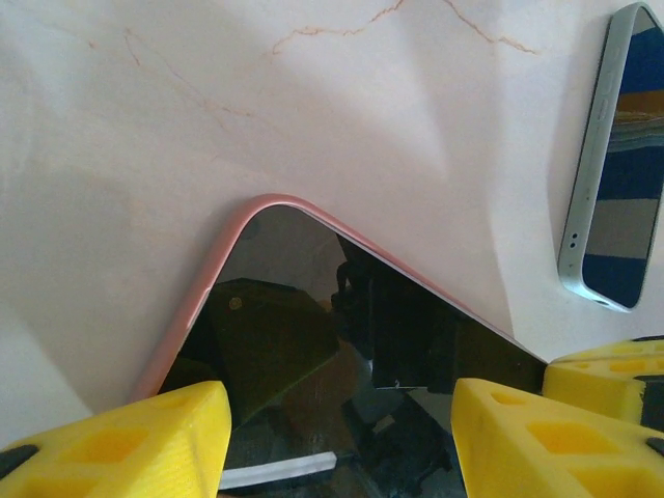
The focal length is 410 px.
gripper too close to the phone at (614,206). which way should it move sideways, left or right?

Left

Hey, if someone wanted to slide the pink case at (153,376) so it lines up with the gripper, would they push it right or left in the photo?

Right

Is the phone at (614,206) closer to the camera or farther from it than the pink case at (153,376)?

Farther

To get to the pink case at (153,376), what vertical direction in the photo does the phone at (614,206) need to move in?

Down

